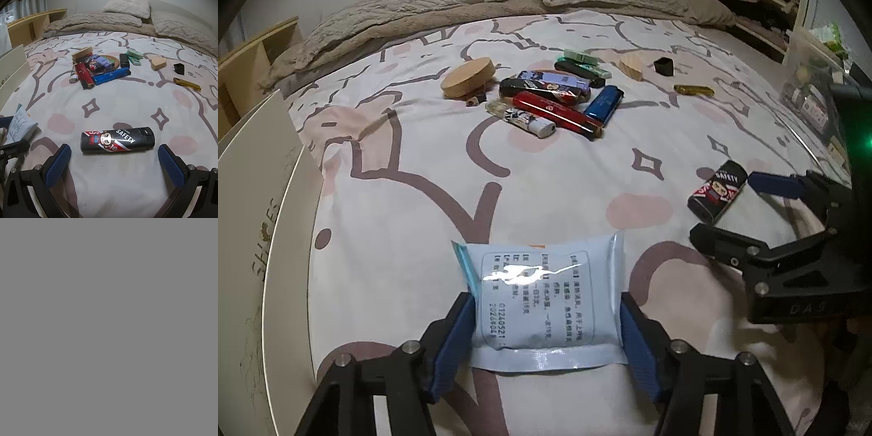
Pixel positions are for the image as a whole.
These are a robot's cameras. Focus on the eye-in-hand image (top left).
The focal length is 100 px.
So how far away from us is the wooden heart block at [159, 62] in this picture (mm)?
Answer:
224 millimeters
Not the pixel distance, the real one: how far is the black cap at [179, 68] from the gold lighter at [187, 84] (mm)?
Answer:
62 millimeters
What's the camera's distance to the spot at pixel [65, 106] (mm)?
Answer:
151 millimeters
Depth of the black cartoon-printed lighter at [117, 139] from the viewer (mm)?
Answer:
103 millimeters
The wooden heart block at [159, 62] to the black cartoon-printed lighter at [117, 139], how far (mm)?
Answer:
227 millimeters
ok so the black cap at [179, 68] and the gold lighter at [187, 84], which one is further away from the camera in this shot
Answer:
the black cap
How far from the camera would you say the spot at pixel [160, 159] is (mm)?
Answer:
91 millimeters
